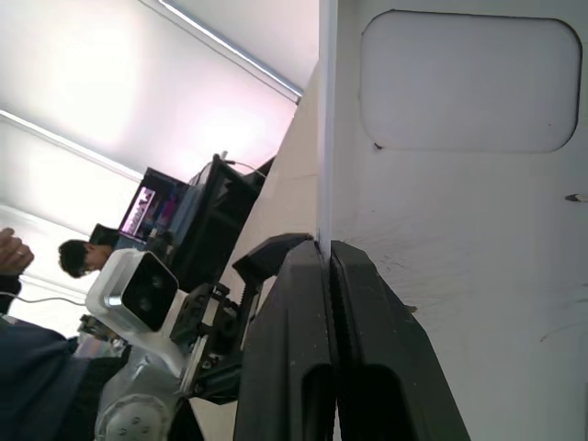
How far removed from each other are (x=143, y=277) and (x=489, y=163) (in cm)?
19.8

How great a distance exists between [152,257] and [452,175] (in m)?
0.190

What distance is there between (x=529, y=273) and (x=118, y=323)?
21.1 centimetres

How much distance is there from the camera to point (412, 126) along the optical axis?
0.129 meters

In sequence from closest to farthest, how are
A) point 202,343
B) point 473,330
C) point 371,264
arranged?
point 371,264, point 473,330, point 202,343

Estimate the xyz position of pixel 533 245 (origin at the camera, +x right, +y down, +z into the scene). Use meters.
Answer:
(0.087, 0.009, 0.127)

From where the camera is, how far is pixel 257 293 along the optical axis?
0.849ft

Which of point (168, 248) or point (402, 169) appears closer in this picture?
point (402, 169)

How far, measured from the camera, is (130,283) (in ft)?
0.713

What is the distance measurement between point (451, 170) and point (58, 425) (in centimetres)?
108.9

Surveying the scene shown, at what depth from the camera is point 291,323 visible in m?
0.063

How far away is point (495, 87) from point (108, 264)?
22.7cm

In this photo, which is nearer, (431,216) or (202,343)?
(431,216)

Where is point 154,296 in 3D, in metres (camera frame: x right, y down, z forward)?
(-0.086, 0.049, 0.230)

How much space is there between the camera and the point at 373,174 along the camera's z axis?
12.7 centimetres

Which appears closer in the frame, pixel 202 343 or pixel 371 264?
pixel 371 264

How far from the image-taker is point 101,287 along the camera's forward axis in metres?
0.214

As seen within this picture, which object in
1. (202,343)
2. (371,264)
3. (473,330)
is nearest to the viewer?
(371,264)

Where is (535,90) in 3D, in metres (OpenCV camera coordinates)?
(0.092, -0.048, 0.133)

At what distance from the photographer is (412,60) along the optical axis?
128 mm

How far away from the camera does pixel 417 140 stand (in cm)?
12.8

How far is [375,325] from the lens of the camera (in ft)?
0.210
